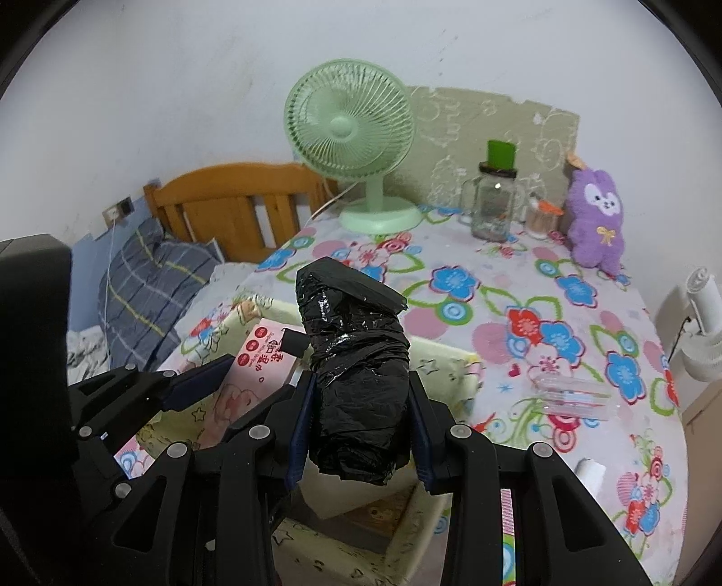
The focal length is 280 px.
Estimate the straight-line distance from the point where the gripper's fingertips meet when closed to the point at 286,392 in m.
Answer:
0.040

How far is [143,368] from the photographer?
0.636 m

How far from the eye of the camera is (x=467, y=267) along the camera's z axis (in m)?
0.412

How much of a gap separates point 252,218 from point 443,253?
0.640 meters

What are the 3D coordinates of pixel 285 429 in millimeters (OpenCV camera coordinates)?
(-23, 38, 79)

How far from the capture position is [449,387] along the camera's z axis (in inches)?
7.52

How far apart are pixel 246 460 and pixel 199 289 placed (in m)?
0.859

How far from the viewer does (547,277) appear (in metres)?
0.380

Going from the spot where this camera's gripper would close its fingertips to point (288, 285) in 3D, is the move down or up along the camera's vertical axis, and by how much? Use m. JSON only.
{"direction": "up", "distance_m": 0.072}

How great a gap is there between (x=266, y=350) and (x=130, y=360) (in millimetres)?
807

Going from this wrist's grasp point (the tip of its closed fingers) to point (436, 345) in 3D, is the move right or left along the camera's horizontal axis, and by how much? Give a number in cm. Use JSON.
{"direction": "right", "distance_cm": 5.0}

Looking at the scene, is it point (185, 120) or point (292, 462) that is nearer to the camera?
point (292, 462)

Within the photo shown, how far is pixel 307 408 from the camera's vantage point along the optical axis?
0.306 ft

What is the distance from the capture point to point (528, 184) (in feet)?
1.575

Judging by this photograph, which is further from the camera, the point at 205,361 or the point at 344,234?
the point at 344,234

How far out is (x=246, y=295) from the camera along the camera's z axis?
403mm

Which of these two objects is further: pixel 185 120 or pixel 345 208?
pixel 185 120

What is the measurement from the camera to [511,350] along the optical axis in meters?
0.284

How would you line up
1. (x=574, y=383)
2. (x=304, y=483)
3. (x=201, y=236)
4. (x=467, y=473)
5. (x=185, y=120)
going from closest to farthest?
(x=467, y=473) → (x=304, y=483) → (x=574, y=383) → (x=185, y=120) → (x=201, y=236)

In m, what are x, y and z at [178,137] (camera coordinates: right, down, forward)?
(-0.652, -0.624, 0.707)

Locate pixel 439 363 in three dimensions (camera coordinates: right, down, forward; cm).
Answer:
(5.5, 3.7, 18.1)

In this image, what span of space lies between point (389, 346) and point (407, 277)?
29.9cm

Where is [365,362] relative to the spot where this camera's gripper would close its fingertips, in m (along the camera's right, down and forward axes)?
(0.002, -0.015, -0.021)

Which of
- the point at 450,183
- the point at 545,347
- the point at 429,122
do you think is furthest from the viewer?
the point at 450,183

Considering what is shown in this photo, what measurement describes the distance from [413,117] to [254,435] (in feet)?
1.427

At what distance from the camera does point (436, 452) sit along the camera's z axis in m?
0.069

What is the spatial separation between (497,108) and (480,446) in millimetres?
611
